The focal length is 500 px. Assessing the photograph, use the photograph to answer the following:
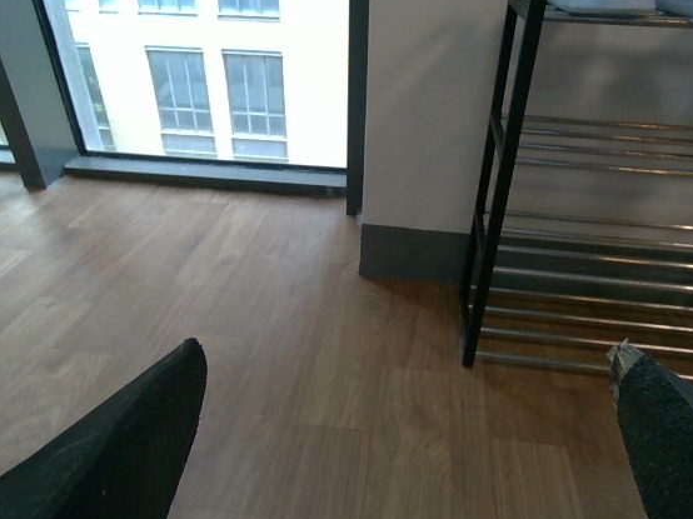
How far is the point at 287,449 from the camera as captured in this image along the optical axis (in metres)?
0.67

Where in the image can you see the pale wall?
(433,83)

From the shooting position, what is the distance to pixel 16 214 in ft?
4.05

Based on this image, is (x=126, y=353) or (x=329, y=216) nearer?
(x=126, y=353)

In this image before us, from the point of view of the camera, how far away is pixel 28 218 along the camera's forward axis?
3.987ft

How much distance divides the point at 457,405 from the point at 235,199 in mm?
800

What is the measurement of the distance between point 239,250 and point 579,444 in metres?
0.73

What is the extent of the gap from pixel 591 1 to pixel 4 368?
0.96 meters

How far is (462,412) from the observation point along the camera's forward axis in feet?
2.35

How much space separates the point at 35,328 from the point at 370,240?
62.0 cm

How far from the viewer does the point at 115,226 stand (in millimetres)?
1171

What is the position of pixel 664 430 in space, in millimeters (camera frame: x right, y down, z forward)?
(52, 28, 80)

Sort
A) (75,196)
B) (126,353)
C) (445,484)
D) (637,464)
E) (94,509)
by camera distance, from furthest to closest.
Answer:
(75,196) > (126,353) > (445,484) > (637,464) > (94,509)

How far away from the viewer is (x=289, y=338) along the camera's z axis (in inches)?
33.34

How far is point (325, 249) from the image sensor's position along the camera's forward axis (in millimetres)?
1075

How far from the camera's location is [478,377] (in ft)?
2.52

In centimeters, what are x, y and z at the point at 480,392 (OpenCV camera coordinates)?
(20.1, 19.8, 74.3)

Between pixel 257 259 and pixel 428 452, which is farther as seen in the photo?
pixel 257 259
